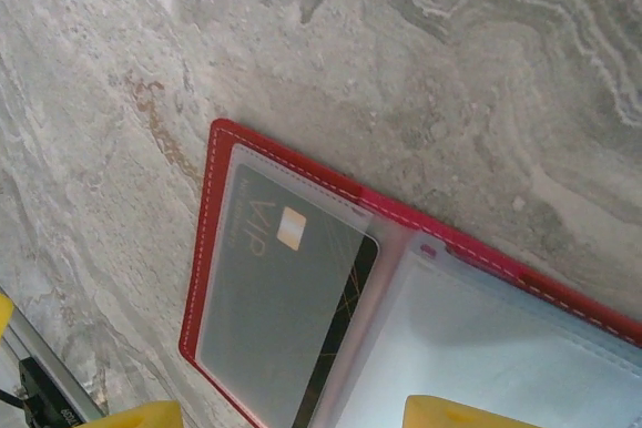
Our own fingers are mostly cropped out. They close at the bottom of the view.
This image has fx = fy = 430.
Ignoring sideways offset, the black credit card at [293, 265] is ahead of the fingertips along the gripper's axis by 1.9 in.
